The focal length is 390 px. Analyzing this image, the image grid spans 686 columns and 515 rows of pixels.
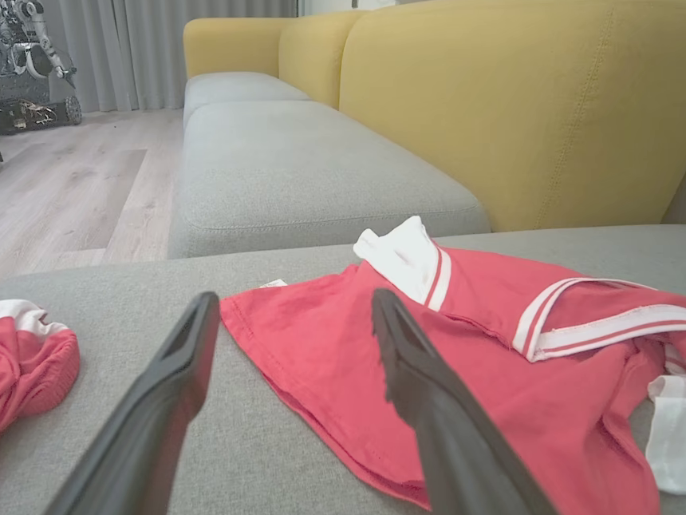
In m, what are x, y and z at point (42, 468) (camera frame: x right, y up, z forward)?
(-0.174, -0.123, 0.198)

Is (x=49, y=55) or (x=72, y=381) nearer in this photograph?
(x=72, y=381)

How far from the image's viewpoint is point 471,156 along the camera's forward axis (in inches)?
32.93

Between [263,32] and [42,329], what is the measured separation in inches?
107.08

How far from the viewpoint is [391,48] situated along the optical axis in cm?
115.4

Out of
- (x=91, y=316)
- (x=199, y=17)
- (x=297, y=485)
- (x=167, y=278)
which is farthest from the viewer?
(x=199, y=17)

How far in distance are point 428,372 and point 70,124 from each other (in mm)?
3408

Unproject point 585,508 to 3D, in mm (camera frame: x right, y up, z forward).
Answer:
(127, -132, 211)

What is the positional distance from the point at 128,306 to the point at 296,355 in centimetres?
17.3

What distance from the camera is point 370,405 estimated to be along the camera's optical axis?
0.25 meters

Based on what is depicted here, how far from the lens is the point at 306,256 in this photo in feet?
1.47

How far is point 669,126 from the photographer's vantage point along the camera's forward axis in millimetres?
669

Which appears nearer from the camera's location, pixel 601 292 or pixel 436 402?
pixel 436 402

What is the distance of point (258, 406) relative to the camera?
24.8 cm

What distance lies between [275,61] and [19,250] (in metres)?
2.04

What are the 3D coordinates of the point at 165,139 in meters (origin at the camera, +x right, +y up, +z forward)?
(-1.124, 0.754, 2.373)

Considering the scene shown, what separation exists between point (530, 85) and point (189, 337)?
2.500 ft

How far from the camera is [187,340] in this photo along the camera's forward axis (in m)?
0.08

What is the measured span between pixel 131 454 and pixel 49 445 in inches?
8.97

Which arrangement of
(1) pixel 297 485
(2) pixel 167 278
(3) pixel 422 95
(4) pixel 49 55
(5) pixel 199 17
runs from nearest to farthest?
(1) pixel 297 485, (2) pixel 167 278, (3) pixel 422 95, (4) pixel 49 55, (5) pixel 199 17

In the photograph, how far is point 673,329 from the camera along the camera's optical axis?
27.6 centimetres

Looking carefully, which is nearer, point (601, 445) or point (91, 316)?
point (601, 445)

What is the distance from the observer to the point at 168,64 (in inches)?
124.84
